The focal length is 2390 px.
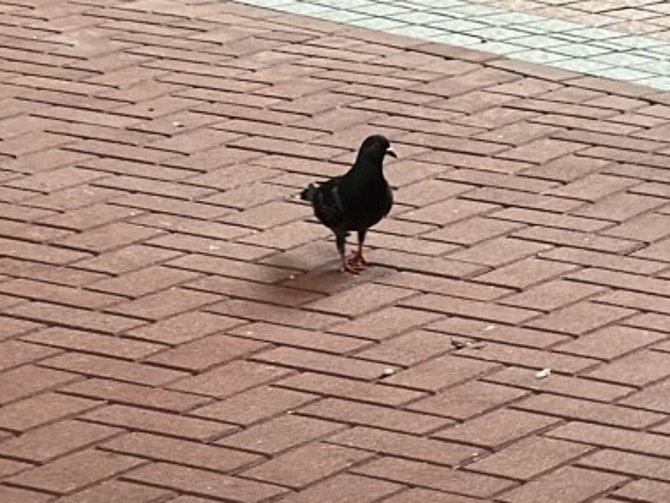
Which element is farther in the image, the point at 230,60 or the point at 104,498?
the point at 230,60

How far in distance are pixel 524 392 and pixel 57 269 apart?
150 cm

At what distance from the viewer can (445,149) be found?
26.1 ft

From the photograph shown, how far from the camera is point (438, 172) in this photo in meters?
7.75

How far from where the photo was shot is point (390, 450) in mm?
5677

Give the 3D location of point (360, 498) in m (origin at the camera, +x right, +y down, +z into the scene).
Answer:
(0.06, 0.56, 5.41)

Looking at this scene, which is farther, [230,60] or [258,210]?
[230,60]

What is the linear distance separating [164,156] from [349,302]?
1390mm

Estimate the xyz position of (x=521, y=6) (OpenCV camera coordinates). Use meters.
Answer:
(0.76, -1.00, 9.82)

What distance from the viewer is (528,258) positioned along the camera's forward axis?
696cm

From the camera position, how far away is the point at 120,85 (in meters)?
8.56

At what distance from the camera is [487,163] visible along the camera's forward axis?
7.84m

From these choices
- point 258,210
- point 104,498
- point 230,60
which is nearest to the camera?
point 104,498

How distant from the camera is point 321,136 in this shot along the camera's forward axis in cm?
799

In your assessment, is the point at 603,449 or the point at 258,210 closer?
the point at 603,449

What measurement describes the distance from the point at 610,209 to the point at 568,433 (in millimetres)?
1736

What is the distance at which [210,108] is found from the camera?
27.3ft

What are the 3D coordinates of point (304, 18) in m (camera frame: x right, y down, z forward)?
(-0.12, -0.92, 9.54)

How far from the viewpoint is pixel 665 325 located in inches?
255

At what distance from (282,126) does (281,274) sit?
1.40 m

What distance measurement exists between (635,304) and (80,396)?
164cm

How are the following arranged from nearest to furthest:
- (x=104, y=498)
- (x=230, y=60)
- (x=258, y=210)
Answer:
(x=104, y=498), (x=258, y=210), (x=230, y=60)

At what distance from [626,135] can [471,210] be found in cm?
101
